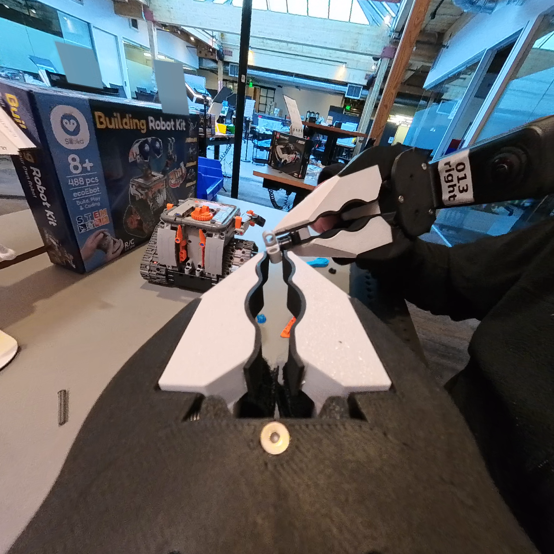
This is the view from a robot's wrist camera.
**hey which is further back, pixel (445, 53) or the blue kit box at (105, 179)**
Farther: pixel (445, 53)

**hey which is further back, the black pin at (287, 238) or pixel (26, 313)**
Farther: pixel (26, 313)

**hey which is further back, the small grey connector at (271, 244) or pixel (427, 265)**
Farther: pixel (427, 265)

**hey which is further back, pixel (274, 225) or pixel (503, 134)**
Farther: pixel (274, 225)

